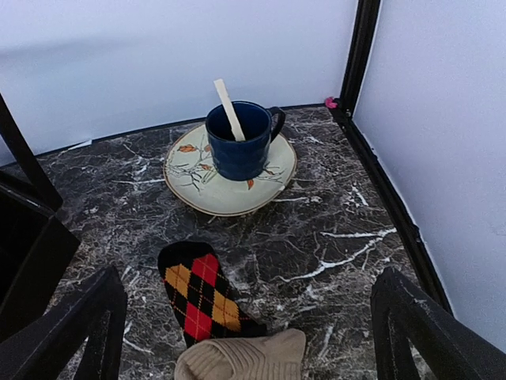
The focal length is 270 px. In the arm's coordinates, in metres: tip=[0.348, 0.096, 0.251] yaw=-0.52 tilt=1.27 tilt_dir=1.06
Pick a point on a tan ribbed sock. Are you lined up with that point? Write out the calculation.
Tan ribbed sock: at (269, 358)
Where the gripper would land if lowered straight down: (250, 348)
Offset right in the image ~ 0.020 m
Offset up in the image ~ -0.011 m
Image right, in the arm's axes = (cos(yaw), sin(yaw)) = (cos(-0.52), sin(-0.52)) = (0.868, -0.497)
Image up, in the arm's axes = (-sin(yaw), cos(yaw)) = (0.497, 0.868)
Move = offset right * image right + offset up * image up = 0.020 * (0.868, -0.497) + (-0.011) * (0.497, 0.868) = (0.012, -0.019) m
Goal = tip + move = (0.348, 0.096) + (0.012, -0.019) = (0.360, 0.077) m
Distance to move = sqrt(0.012**2 + (-0.019)**2) = 0.022 m
Lined up (within 0.02 m)? 0.022 >= 0.02, so no
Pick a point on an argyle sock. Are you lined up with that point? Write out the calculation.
Argyle sock: at (198, 286)
Where the gripper would land if lowered straight down: (250, 348)
Offset right in the image ~ -0.065 m
Offset up in the image ~ 0.075 m
Image right, in the arm's axes = (cos(yaw), sin(yaw)) = (cos(-0.52), sin(-0.52)) = (0.868, -0.497)
Image up, in the arm's axes = (-sin(yaw), cos(yaw)) = (0.497, 0.868)
Move = offset right * image right + offset up * image up = -0.065 * (0.868, -0.497) + 0.075 * (0.497, 0.868) = (-0.019, 0.097) m
Goal = tip + move = (0.348, 0.096) + (-0.019, 0.097) = (0.329, 0.193) m
Distance to move = sqrt((-0.019)**2 + 0.097**2) = 0.099 m
Lined up (within 0.02 m)? 0.099 >= 0.02, so no
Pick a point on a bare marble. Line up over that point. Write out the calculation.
Bare marble: at (303, 260)
Where the gripper would land if lowered straight down: (250, 348)
Offset right in the image ~ 0.066 m
Offset up in the image ~ 0.112 m
Image right, in the arm's axes = (cos(yaw), sin(yaw)) = (cos(-0.52), sin(-0.52)) = (0.868, -0.497)
Image up, in the arm's axes = (-sin(yaw), cos(yaw)) = (0.497, 0.868)
Move = offset right * image right + offset up * image up = 0.066 * (0.868, -0.497) + 0.112 * (0.497, 0.868) = (0.113, 0.064) m
Goal = tip + move = (0.348, 0.096) + (0.113, 0.064) = (0.461, 0.160) m
Distance to move = sqrt(0.113**2 + 0.064**2) = 0.130 m
Lined up before the move (within 0.02 m)? 0.130 >= 0.02, so no
